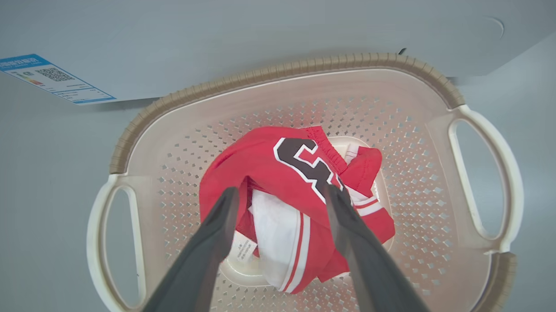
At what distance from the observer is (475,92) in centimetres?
36.3

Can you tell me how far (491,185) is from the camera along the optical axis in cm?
34.4

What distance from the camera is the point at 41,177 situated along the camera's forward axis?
268mm

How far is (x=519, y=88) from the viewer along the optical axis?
1.236ft

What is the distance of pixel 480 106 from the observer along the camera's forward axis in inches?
14.21

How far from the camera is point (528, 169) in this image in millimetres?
356

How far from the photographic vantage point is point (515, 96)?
37.3 centimetres

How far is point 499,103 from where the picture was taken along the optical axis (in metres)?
0.37

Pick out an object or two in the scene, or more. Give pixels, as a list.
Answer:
- basket (280,73)
